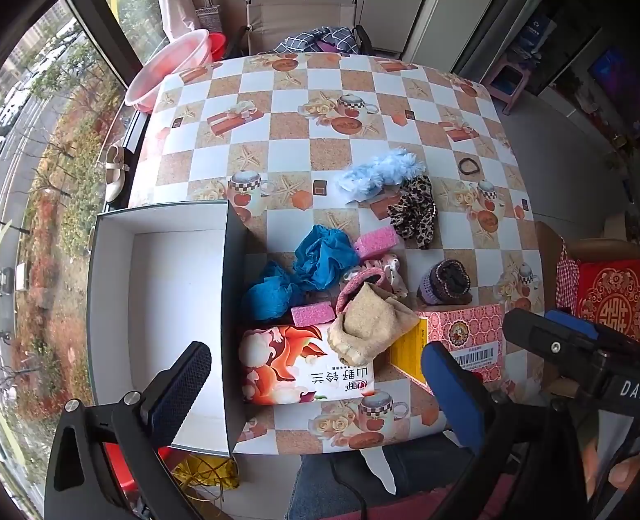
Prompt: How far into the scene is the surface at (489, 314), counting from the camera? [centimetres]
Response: The surface at (489, 314) is at a depth of 19.1 cm.

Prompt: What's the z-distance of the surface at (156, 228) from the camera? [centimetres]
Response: The camera sees the surface at (156, 228) at a depth of 31.7 cm.

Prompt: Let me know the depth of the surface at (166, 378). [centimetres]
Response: Relative to the camera, the surface at (166, 378) sits at a depth of 7.3 cm.

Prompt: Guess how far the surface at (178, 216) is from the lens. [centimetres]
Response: The surface at (178, 216) has a depth from the camera of 27.9 cm.

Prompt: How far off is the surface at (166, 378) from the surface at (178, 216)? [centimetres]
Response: The 3D distance between the surface at (178, 216) and the surface at (166, 378) comes to 25.9 cm.

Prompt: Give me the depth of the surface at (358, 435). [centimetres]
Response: Judging by eye, the surface at (358, 435) is 29.2 cm from the camera.

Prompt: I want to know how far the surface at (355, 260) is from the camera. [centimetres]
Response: The camera depth at the surface at (355, 260) is 29.3 cm.

